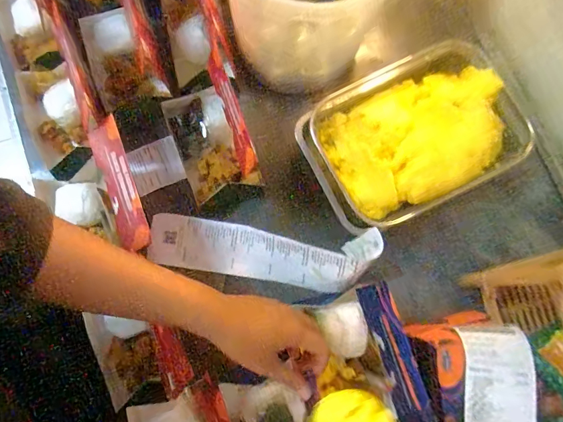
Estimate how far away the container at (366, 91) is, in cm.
60.6
